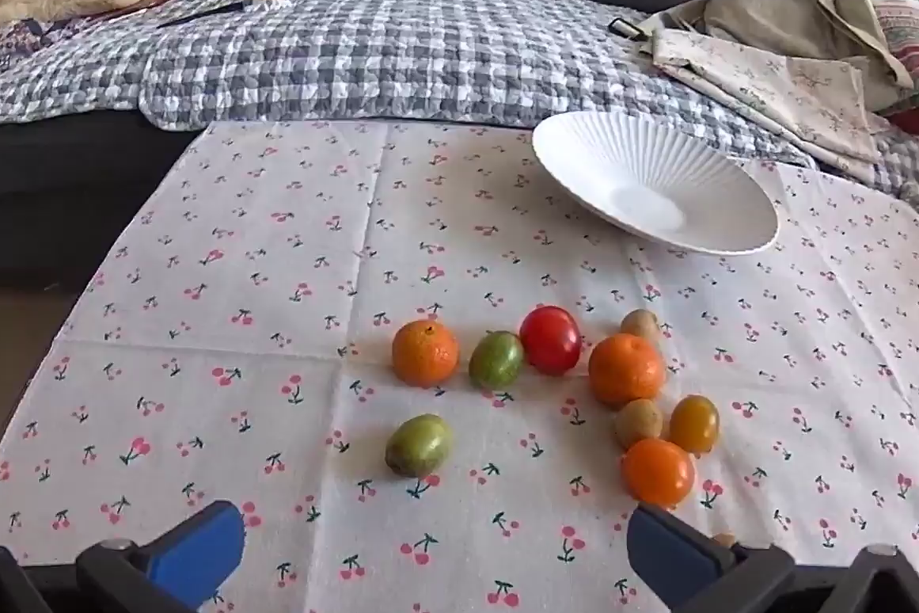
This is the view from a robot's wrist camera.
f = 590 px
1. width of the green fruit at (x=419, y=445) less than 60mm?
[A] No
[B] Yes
B
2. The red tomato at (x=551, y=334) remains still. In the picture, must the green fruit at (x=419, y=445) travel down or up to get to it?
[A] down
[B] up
B
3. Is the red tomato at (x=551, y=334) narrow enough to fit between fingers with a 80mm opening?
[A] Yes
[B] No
A
